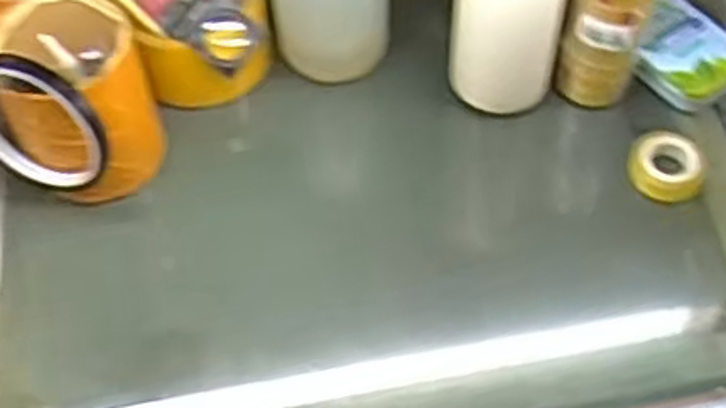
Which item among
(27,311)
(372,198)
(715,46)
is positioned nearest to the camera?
(27,311)

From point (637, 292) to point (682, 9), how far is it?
0.206 metres

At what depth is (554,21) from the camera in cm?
59.6

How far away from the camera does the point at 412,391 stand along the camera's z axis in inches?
21.66

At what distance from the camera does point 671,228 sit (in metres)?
0.600

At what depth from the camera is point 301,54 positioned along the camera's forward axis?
660 mm

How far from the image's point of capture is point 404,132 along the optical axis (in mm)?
691

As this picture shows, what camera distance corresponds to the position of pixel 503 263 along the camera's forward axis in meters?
0.602

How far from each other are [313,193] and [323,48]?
12.2 cm

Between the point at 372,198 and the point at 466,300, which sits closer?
the point at 466,300

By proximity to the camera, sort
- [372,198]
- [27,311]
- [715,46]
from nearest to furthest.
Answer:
1. [27,311]
2. [715,46]
3. [372,198]

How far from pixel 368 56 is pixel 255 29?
0.255 feet

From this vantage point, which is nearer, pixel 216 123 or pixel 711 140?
pixel 711 140

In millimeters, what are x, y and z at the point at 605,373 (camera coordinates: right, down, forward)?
(137, 96, 552)

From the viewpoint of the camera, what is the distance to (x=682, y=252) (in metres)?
0.592

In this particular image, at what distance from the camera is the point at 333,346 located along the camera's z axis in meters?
0.570

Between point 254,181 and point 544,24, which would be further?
point 254,181

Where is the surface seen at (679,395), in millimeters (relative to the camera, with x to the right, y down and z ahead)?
(177, 107, 543)

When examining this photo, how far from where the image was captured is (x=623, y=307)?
1.873ft

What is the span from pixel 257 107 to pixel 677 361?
34.3 cm

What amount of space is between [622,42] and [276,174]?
0.884 feet

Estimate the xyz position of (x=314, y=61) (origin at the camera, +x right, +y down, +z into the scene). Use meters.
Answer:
(-0.031, -0.094, 0.660)
